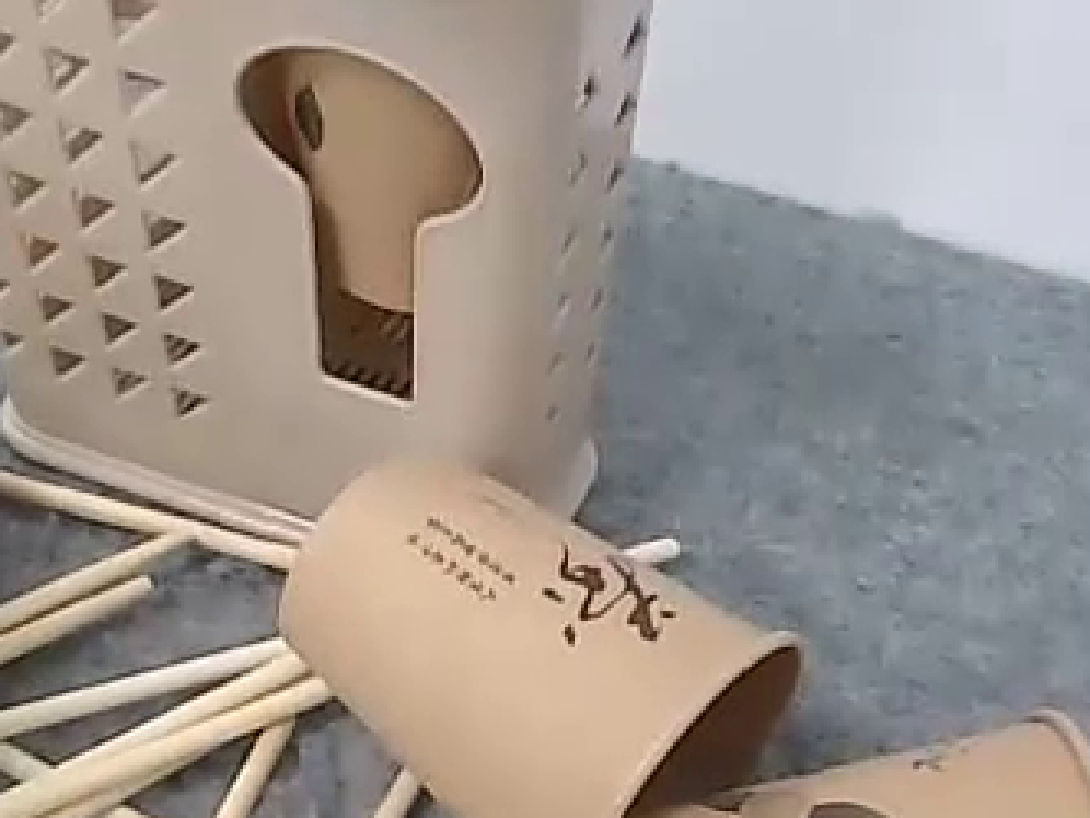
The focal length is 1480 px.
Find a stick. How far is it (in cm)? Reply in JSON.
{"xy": [208, 668], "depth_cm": 32.0}
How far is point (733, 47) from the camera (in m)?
0.487
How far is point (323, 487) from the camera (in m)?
0.358
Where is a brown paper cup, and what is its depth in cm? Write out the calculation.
Position in the image: (549, 681)
Endpoints: (450, 808), (591, 537)
Apparent size = √((591 - 450)² + (808 - 537)²) = 305 px
True size ≈ 5.8 cm
Distance = focal length · true size / apparent size = 1480 · 5.8 / 305 = 28.1 cm
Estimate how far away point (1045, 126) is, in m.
0.485
